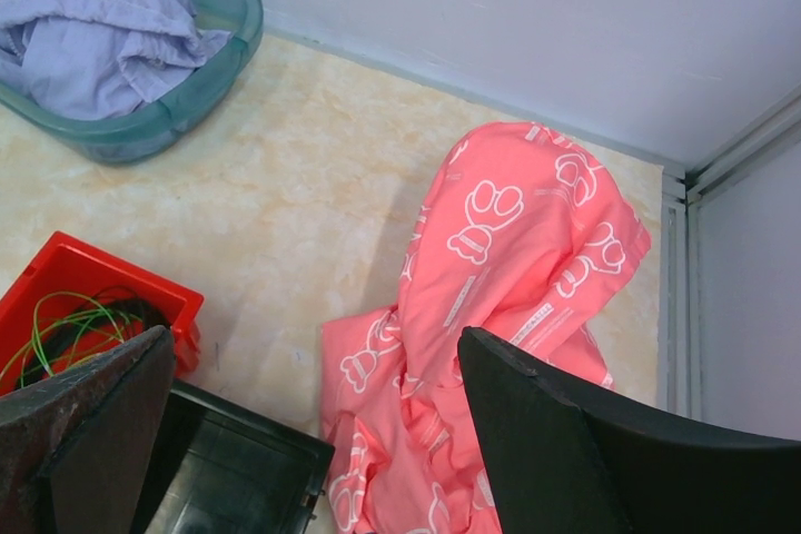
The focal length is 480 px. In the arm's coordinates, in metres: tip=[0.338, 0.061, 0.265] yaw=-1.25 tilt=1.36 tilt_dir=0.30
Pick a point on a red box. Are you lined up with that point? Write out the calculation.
Red box: at (70, 267)
Where the gripper would land if it went straight down: (290, 433)
Error right in the picture ≈ -0.165 m
Error up in the picture ≈ 0.115 m
Picture right, in the arm's axes = (cos(yaw), sin(yaw)) = (cos(-1.25), sin(-1.25)) = (0.315, -0.949)
Picture up, in the arm's axes = (-sin(yaw), cos(yaw)) = (0.949, 0.315)
Move = error right × picture right + error up × picture up = -0.165 × (0.315, -0.949) + 0.115 × (0.949, 0.315) = (0.057, 0.193) m
Goal = tip + move = (0.338, 0.061) + (0.057, 0.193) = (0.395, 0.254) m
Length of the move = √(0.057² + 0.193²) = 0.201 m
Lined up (within 0.02 m)? 0.201 ≥ 0.02, so no
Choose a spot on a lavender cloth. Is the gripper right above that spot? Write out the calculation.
Lavender cloth: at (90, 56)
Where the gripper would land if it went straight down: (290, 433)
Error right in the picture ≈ -0.195 m
Error up in the picture ≈ 0.321 m
Picture right, in the arm's axes = (cos(yaw), sin(yaw)) = (cos(-1.25), sin(-1.25)) = (0.315, -0.949)
Picture up, in the arm's axes = (-sin(yaw), cos(yaw)) = (0.949, 0.315)
Move = error right × picture right + error up × picture up = -0.195 × (0.315, -0.949) + 0.321 × (0.949, 0.315) = (0.243, 0.286) m
Goal = tip + move = (0.338, 0.061) + (0.243, 0.286) = (0.581, 0.347) m
Length of the move = √(0.243² + 0.286²) = 0.375 m
Lined up (within 0.02 m)? 0.375 ≥ 0.02, so no
